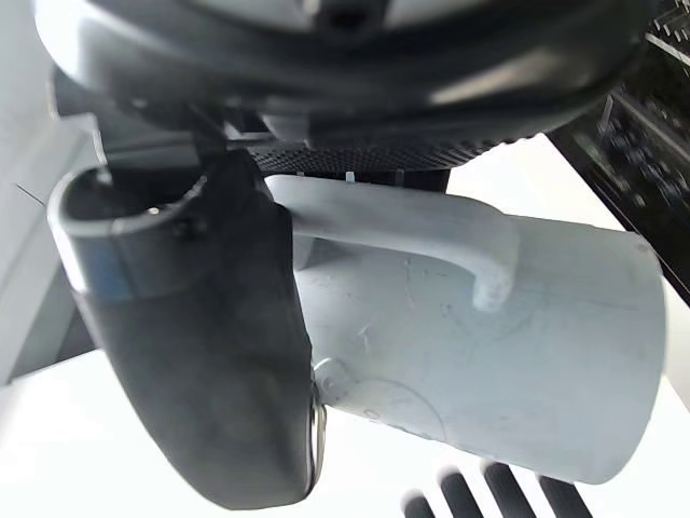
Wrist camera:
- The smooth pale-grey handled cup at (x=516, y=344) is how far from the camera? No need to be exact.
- approximately 74 mm
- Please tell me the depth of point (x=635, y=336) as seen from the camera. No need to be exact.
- approximately 70 mm
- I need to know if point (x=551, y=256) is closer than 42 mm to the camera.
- nope
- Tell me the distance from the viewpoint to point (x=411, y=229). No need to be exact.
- approximately 68 mm
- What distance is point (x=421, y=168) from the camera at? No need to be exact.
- approximately 75 mm
